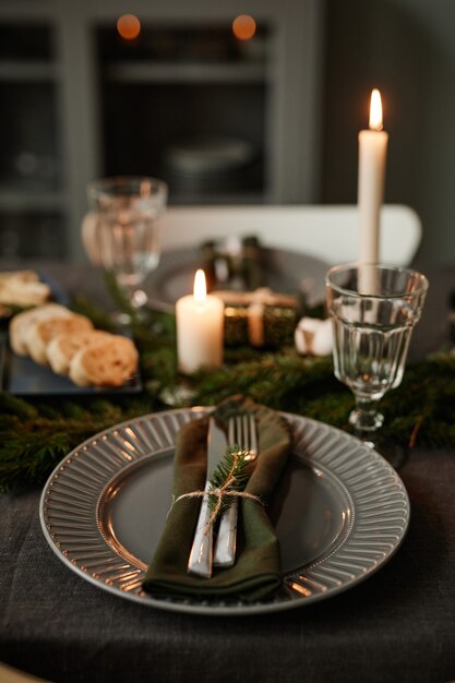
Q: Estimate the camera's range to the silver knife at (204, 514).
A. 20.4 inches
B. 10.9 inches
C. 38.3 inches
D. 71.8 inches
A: C
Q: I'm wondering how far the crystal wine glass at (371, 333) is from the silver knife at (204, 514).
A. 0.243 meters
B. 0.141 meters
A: A
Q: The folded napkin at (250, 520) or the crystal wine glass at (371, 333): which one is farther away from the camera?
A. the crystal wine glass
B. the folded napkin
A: A
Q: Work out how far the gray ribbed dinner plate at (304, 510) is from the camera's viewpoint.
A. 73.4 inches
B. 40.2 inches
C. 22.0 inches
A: B
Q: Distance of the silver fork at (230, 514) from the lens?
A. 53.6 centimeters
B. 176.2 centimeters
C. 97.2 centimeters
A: C
